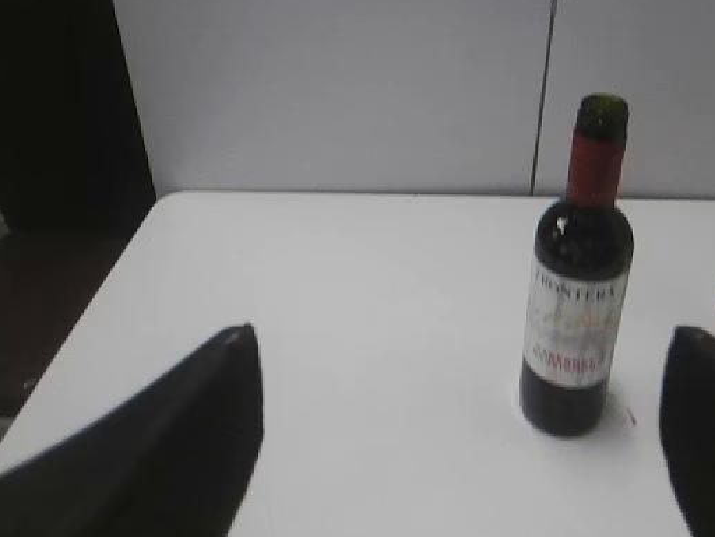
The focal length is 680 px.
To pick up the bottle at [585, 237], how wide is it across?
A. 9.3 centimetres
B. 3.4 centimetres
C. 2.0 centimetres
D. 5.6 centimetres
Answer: D
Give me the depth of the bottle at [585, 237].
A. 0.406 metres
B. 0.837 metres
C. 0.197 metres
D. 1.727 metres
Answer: A
